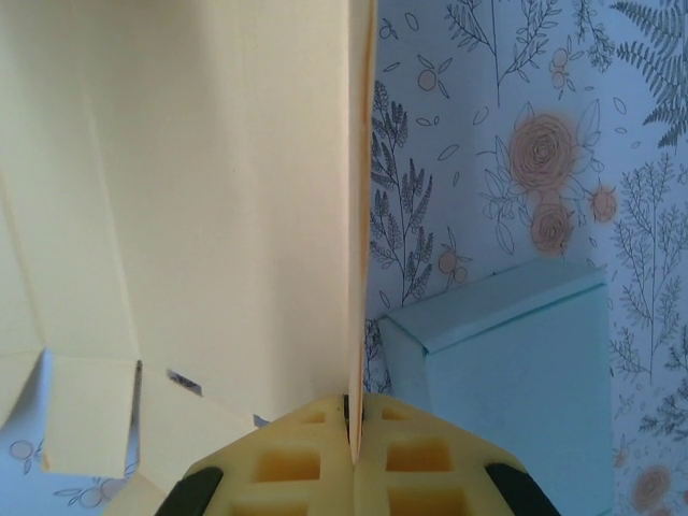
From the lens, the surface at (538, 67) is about 21 cm away.
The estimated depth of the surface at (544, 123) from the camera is 22 cm.
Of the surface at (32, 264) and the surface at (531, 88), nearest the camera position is the surface at (32, 264).
